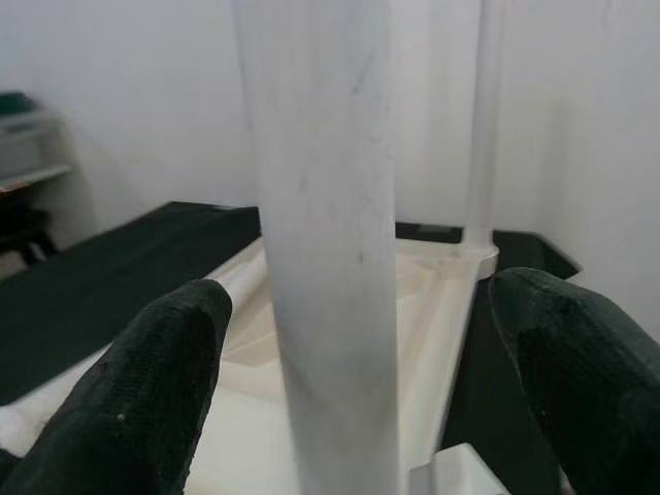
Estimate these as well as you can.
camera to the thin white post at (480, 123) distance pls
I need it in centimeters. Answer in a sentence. In camera coordinates, the thin white post at (480, 123) has a depth of 58.7 cm.
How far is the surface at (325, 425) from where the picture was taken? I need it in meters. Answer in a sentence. The surface at (325, 425) has a depth from the camera of 0.097 m.
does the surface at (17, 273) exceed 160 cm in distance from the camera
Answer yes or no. no
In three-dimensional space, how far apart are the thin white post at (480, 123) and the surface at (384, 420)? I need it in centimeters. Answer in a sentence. Measured point to point, the thin white post at (480, 123) and the surface at (384, 420) are 56.6 cm apart.
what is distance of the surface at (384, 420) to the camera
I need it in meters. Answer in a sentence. From the lens, the surface at (384, 420) is about 0.103 m away.
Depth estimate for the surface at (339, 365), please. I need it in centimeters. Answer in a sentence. The camera sees the surface at (339, 365) at a depth of 9.4 cm.
